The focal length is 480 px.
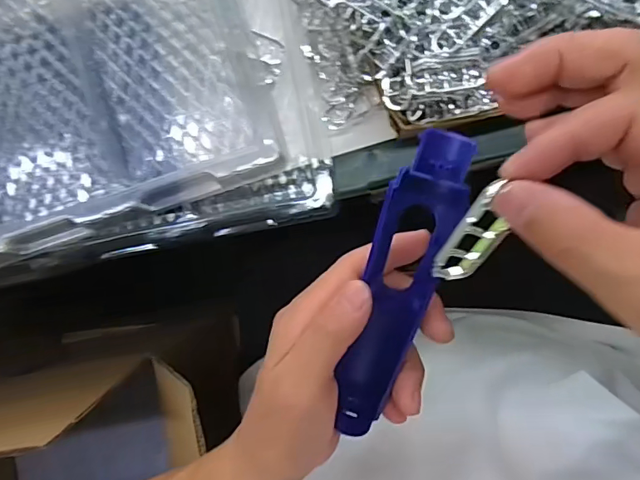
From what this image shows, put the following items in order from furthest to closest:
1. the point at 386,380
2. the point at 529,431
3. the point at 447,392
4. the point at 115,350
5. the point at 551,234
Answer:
the point at 115,350
the point at 447,392
the point at 529,431
the point at 386,380
the point at 551,234

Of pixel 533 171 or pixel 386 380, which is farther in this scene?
pixel 386 380

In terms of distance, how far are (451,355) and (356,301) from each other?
18.0 cm

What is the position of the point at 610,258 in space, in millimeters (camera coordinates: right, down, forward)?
(103, 7, 168)

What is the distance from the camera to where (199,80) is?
344mm

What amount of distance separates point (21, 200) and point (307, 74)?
0.764ft

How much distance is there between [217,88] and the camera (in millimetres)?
345

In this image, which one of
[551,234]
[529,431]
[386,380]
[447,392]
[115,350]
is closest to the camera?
[551,234]

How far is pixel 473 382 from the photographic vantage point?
0.35m

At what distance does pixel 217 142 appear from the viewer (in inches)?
13.55

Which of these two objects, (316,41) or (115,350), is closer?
(316,41)

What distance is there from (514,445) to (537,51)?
23.9 centimetres

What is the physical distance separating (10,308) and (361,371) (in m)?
0.74

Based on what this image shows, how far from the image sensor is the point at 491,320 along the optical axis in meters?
0.46

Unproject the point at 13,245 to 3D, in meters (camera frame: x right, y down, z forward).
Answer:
(-0.214, 0.004, 0.333)

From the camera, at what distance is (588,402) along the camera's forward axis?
0.34 meters

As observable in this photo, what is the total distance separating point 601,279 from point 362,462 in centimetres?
23.1

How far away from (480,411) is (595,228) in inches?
7.85

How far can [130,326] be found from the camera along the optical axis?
0.94 meters

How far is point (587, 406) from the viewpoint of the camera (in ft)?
1.09

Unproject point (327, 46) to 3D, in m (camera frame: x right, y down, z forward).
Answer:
(0.006, -0.149, 0.366)

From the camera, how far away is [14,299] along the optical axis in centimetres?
78.8

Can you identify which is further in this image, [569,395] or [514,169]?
[569,395]
